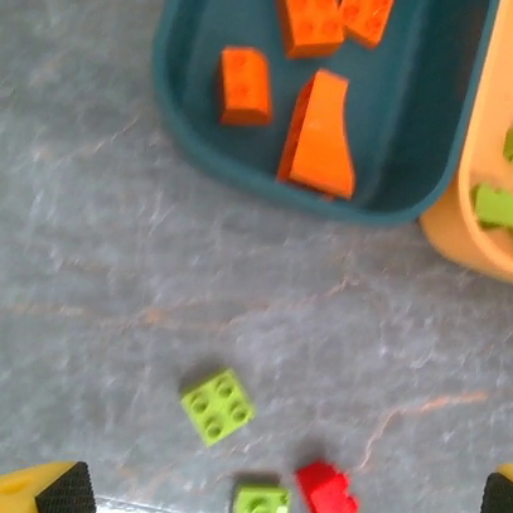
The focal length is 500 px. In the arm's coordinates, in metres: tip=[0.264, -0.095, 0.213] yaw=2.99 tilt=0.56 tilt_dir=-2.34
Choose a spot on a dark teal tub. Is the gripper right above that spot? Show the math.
Dark teal tub: at (411, 85)
Spot straight below the gripper: (172, 365)
Offset right in the image: about 0.153 m
Offset up in the image: about 0.175 m
Image right, in the arm's axes = (cos(yaw), sin(yaw)) = (cos(2.99), sin(2.99)) = (-0.989, 0.151)
Image up, in the arm's axes = (-sin(yaw), cos(yaw)) = (-0.151, -0.989)
Move = offset right * image right + offset up * image up = 0.153 * (-0.989, 0.151) + 0.175 * (-0.151, -0.989) = (-0.178, -0.150) m
Target = tip + move = (0.264, -0.095) + (-0.178, -0.150) = (0.086, -0.245) m
Distance to move = sqrt((-0.178)^2 + (-0.150)^2) = 0.233 m
Lined up (within 0.02 m)? 0.233 >= 0.02, so no
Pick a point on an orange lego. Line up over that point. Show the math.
Orange lego: at (243, 66)
Spot straight below the gripper: (172, 365)
Offset right in the image: about 0.037 m
Offset up in the image: about 0.163 m
Image right, in the arm's axes = (cos(yaw), sin(yaw)) = (cos(2.99), sin(2.99)) = (-0.989, 0.151)
Image up, in the arm's axes = (-sin(yaw), cos(yaw)) = (-0.151, -0.989)
Move = offset right * image right + offset up * image up = 0.037 * (-0.989, 0.151) + 0.163 * (-0.151, -0.989) = (-0.061, -0.156) m
Target = tip + move = (0.264, -0.095) + (-0.061, -0.156) = (0.203, -0.251) m
Distance to move = sqrt((-0.061)^2 + (-0.156)^2) = 0.168 m
Lined up before moving (within 0.02 m)? 0.168 >= 0.02, so no
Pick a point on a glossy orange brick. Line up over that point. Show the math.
Glossy orange brick: at (310, 22)
Spot straight below the gripper: (172, 365)
Offset right in the image: about 0.080 m
Offset up in the image: about 0.198 m
Image right, in the arm's axes = (cos(yaw), sin(yaw)) = (cos(2.99), sin(2.99)) = (-0.989, 0.151)
Image up, in the arm's axes = (-sin(yaw), cos(yaw)) = (-0.151, -0.989)
Move = offset right * image right + offset up * image up = 0.080 * (-0.989, 0.151) + 0.198 * (-0.151, -0.989) = (-0.109, -0.184) m
Target = tip + move = (0.264, -0.095) + (-0.109, -0.184) = (0.155, -0.279) m
Distance to move = sqrt((-0.109)^2 + (-0.184)^2) = 0.214 m
Lined up before moving (within 0.02 m)? 0.214 >= 0.02, so no
